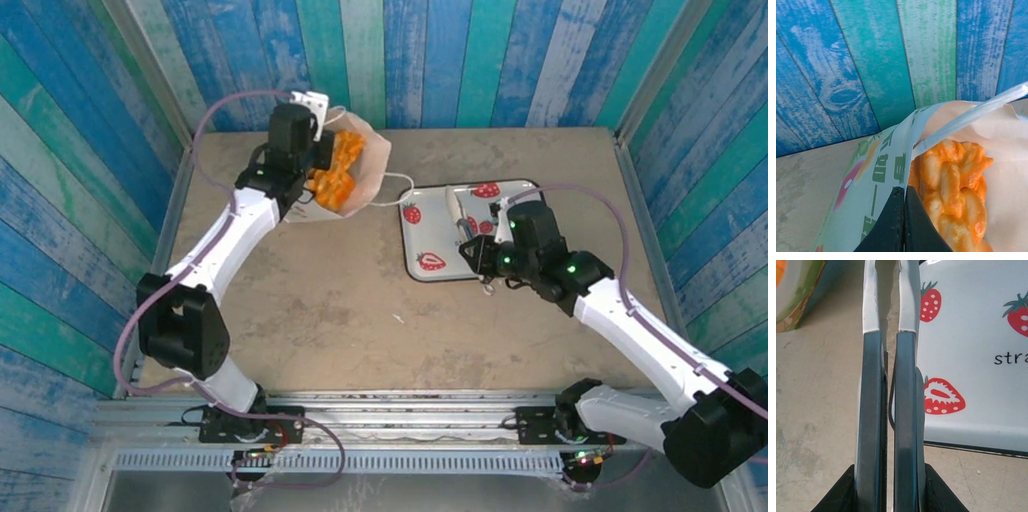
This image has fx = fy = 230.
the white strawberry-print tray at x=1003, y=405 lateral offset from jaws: right: 11.9 centimetres
